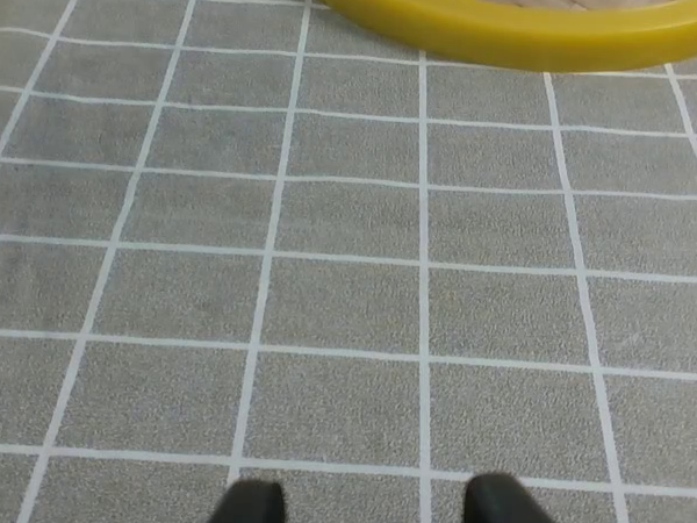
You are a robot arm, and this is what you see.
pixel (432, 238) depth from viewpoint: 0.343 meters
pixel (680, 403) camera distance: 0.294 meters
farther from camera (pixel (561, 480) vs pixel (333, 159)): Pixel (333, 159)
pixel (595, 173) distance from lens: 0.375 meters
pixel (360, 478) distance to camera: 0.269 meters
